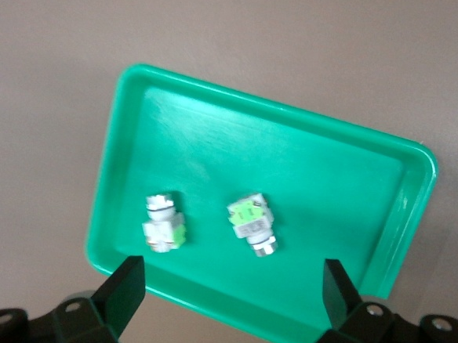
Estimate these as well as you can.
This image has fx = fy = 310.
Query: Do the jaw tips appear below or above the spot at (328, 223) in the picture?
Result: Below
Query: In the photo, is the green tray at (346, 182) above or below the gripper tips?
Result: Above
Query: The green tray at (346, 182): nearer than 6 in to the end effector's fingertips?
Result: No
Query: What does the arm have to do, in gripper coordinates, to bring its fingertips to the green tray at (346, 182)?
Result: 4.2 in to the right / 1.1 in up / 6.3 in forward
